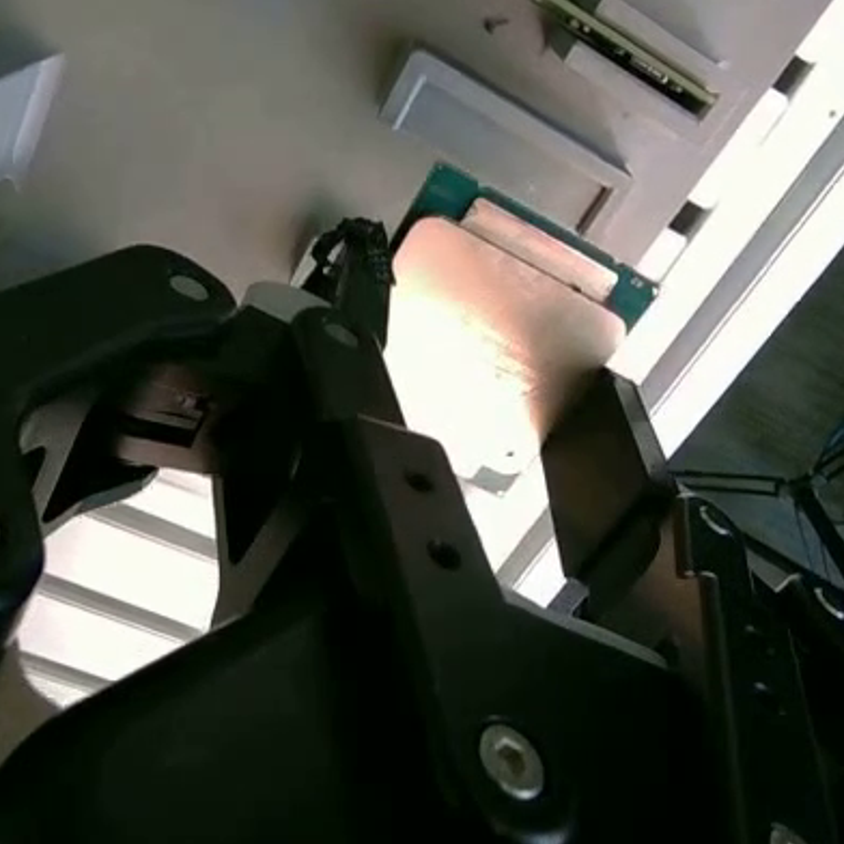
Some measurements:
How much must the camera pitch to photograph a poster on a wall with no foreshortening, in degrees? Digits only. 55
